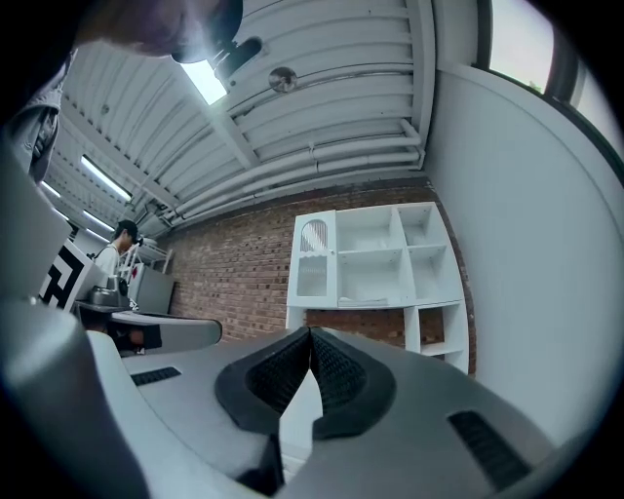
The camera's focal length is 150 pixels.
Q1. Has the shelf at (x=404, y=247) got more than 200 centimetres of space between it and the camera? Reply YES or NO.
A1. NO

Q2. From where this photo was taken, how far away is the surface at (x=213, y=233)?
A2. 191.9 centimetres

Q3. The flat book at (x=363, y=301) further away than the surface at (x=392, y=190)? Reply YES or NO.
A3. NO

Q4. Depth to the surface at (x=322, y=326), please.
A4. 103.0 centimetres

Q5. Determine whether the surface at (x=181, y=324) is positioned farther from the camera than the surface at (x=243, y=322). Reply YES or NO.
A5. NO

